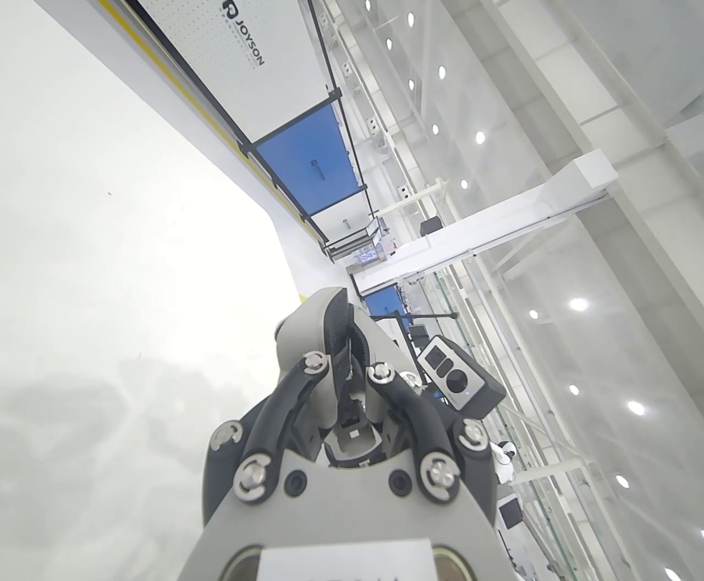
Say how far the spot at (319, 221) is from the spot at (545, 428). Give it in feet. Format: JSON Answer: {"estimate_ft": 16.0}
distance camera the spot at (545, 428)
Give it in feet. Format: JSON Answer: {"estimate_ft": 13.2}
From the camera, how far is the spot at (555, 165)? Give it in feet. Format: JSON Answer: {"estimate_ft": 8.4}
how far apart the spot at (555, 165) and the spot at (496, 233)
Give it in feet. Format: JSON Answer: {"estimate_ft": 3.1}
